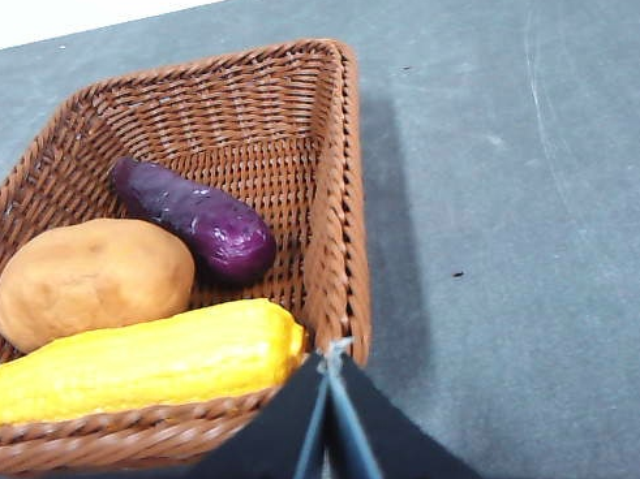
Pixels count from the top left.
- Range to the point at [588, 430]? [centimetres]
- around 21.6 cm
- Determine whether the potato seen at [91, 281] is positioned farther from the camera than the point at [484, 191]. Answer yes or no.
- no
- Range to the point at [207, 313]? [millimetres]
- around 230 mm
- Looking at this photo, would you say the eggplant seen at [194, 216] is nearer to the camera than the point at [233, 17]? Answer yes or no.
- yes
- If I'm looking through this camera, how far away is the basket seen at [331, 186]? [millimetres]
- around 265 mm
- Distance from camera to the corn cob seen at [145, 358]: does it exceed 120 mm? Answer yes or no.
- yes
